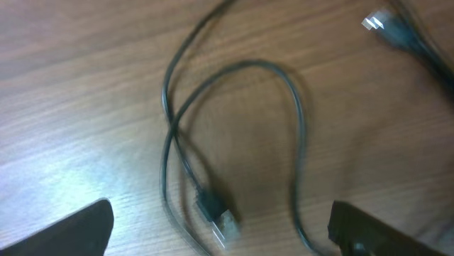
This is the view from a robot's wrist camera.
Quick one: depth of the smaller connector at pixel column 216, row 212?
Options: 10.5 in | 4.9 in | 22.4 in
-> 4.9 in
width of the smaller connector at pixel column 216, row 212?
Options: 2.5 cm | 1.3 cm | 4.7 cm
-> 1.3 cm
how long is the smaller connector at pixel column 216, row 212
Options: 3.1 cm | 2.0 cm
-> 3.1 cm
